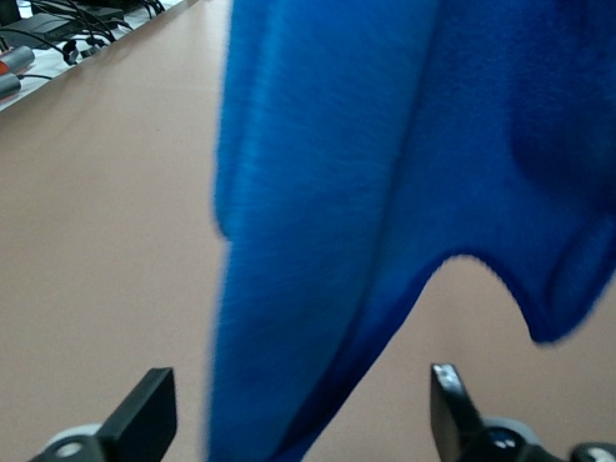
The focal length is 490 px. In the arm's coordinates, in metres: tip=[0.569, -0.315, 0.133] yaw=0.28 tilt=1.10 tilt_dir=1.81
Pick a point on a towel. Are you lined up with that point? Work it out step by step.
Towel: pixel (431, 129)
Where the gripper would land if lowered vertically: (304, 379)
Offset right in the picture ≈ 0.030 m
Offset up in the picture ≈ 0.009 m
Picture right, in the arm's axes = (cos(yaw), sin(yaw)) = (cos(0.28), sin(0.28)) = (0.961, 0.276)
Picture up, in the arm's axes = (-sin(yaw), cos(yaw)) = (-0.276, 0.961)
Move = offset right · picture right + offset up · picture up = 0.030 · (0.961, 0.276) + 0.009 · (-0.276, 0.961) = (0.026, 0.017) m
Target = tip + move = (0.569, -0.315) + (0.026, 0.017) = (0.595, -0.298) m
Distance to move = √(0.026² + 0.017²) = 0.031 m
Lined up (within 0.02 m)? 0.031 ≥ 0.02, so no
